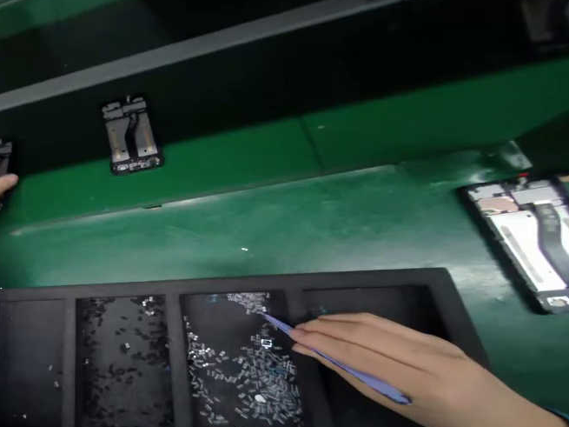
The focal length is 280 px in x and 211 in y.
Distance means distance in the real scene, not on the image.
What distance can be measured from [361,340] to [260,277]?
0.100 m

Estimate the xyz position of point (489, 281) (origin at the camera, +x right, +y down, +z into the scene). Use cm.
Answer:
(17.7, 9.2, 38.6)

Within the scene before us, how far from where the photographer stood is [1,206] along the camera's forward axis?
0.941 feet

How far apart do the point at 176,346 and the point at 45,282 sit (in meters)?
0.195

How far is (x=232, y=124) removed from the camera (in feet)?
1.372

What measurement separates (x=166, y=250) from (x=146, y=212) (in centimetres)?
7.2

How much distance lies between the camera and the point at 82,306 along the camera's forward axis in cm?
24.7

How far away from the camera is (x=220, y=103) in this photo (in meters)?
0.426

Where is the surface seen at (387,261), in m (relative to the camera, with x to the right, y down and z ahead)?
(0.095, 0.068, 0.365)

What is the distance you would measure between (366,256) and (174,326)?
8.67 inches

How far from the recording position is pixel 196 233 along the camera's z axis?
0.330m

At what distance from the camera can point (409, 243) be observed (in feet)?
1.261

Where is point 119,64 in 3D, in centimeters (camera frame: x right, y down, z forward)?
(-24.2, -31.9, 42.8)

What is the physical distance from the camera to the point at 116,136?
37.4cm

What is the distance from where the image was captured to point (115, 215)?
1.047ft

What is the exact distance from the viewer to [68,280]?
0.262 metres

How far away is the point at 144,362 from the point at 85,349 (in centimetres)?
7.1

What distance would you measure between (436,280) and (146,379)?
0.982ft
